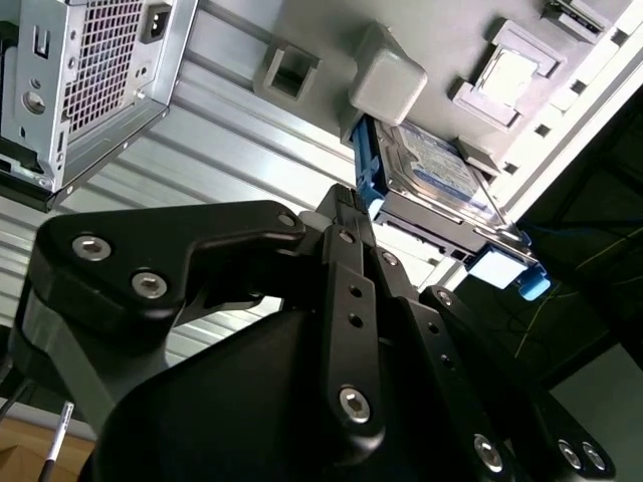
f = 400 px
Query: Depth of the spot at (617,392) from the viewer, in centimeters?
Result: It's about 147.3 cm away.
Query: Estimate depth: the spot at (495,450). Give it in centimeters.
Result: Depth: 6.8 cm.
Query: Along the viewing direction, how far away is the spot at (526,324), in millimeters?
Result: Maybe 1551 mm.
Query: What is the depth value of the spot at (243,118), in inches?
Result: The camera is 13.5 in from the spot at (243,118).
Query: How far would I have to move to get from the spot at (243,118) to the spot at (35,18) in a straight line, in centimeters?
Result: Roughly 19.9 cm in a straight line.
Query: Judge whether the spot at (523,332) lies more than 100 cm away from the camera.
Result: Yes
